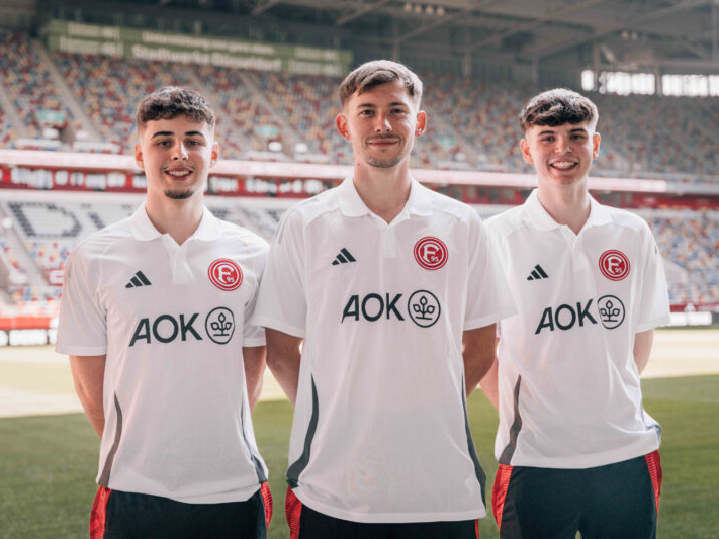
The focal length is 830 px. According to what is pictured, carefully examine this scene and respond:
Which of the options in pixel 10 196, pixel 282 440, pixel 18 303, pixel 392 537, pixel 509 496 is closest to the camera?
pixel 392 537

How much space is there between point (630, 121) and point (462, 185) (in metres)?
14.3

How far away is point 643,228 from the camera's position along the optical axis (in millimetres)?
3679

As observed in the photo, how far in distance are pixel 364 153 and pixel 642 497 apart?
175cm

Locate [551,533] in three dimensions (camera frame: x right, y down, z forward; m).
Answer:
(0.75, 1.02, 3.20)

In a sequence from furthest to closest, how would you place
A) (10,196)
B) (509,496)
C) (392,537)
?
(10,196), (509,496), (392,537)

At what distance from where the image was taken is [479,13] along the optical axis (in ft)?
150

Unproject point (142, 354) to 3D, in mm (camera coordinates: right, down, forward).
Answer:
(-821, 321, 3143)

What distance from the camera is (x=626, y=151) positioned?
48796 millimetres

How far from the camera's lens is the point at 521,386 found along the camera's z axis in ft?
11.1

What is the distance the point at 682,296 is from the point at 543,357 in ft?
130

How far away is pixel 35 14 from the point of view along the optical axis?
139 feet

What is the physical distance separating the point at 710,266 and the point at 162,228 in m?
44.9

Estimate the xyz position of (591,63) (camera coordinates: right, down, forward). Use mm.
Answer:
(14835, -13215, 52694)

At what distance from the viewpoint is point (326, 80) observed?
46.4 metres

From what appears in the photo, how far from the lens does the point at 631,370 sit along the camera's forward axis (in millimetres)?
3461

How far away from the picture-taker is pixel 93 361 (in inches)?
129

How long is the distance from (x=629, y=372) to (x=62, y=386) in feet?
44.9

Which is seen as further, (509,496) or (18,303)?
(18,303)

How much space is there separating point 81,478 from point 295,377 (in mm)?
5386

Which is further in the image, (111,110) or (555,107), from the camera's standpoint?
(111,110)

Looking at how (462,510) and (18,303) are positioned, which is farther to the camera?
(18,303)

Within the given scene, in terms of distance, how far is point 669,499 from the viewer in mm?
6717
